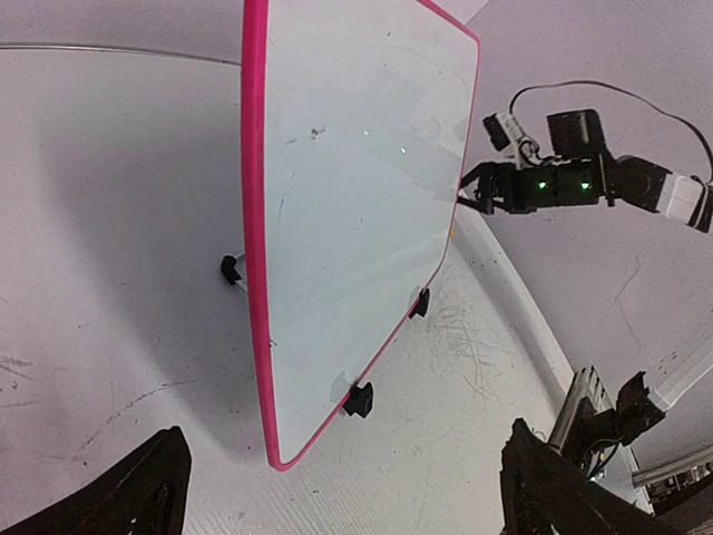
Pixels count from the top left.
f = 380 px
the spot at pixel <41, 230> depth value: 22.0 cm
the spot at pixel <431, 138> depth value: 27.4 cm
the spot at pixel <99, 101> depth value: 31.2 cm
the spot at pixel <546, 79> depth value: 62.7 cm
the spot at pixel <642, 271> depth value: 56.0 cm
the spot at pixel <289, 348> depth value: 17.2 cm
